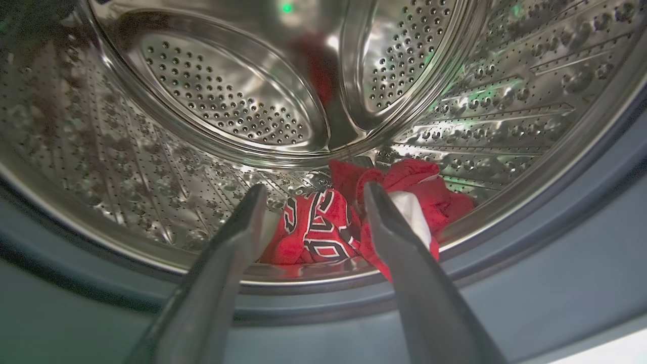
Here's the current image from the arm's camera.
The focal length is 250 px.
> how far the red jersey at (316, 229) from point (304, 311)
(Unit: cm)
7.6
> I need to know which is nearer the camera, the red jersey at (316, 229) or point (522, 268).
point (522, 268)
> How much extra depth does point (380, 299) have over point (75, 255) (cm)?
9.2
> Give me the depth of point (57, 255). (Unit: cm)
10.6
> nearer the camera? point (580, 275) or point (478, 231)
point (580, 275)
